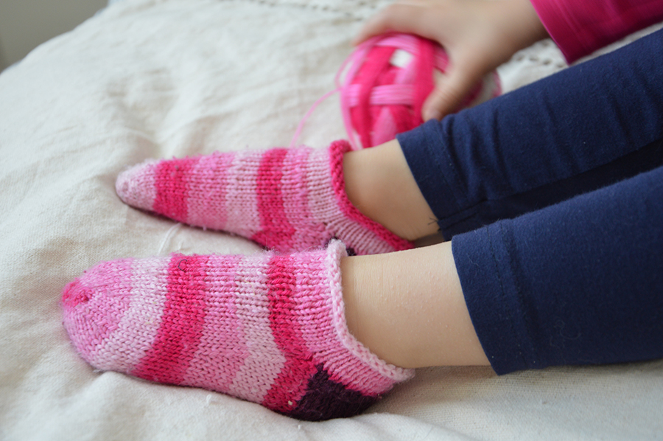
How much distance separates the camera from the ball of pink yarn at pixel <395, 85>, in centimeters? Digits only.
33.8
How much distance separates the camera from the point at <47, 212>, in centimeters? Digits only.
30.2
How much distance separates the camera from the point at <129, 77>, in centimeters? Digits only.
39.8
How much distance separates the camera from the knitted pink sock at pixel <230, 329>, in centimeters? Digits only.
27.1
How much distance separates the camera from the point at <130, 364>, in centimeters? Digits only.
26.8
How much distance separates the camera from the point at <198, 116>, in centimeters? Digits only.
38.3
